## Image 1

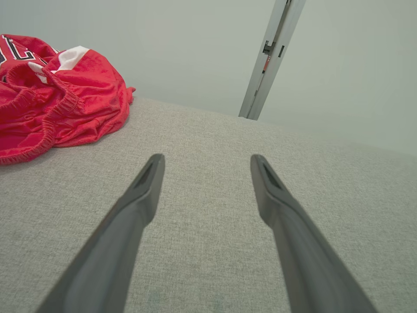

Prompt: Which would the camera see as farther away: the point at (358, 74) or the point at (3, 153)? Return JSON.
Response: {"answer": "point at (358, 74)"}

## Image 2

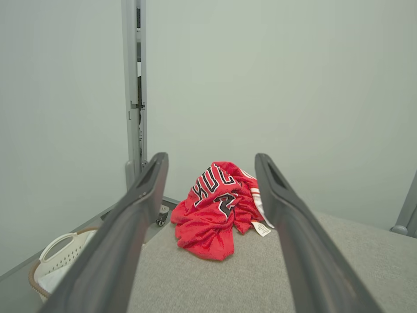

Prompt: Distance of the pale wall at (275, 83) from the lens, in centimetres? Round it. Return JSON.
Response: {"answer_cm": 69}

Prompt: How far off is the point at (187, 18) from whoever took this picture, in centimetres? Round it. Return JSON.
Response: {"answer_cm": 73}

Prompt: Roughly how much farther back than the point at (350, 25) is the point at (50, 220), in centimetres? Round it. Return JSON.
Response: {"answer_cm": 9}

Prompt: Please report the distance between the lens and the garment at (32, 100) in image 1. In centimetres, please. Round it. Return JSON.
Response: {"answer_cm": 23}

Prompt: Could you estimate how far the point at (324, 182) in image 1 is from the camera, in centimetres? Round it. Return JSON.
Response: {"answer_cm": 31}

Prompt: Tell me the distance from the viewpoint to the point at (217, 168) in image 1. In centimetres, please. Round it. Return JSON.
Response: {"answer_cm": 29}

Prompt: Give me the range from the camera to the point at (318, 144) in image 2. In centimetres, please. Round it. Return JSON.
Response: {"answer_cm": 69}

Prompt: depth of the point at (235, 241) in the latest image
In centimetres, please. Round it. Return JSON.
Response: {"answer_cm": 38}

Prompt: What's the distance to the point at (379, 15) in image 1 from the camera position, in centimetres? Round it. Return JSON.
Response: {"answer_cm": 59}

